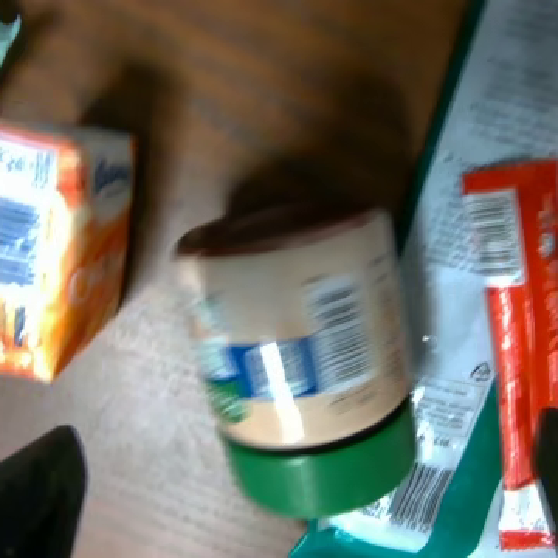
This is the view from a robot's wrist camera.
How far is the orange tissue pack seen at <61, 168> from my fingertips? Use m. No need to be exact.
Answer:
0.10 m
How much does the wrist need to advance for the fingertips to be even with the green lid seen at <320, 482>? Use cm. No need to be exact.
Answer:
3 cm
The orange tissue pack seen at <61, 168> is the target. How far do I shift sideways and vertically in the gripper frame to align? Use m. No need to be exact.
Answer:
left by 0.06 m, up by 0.04 m
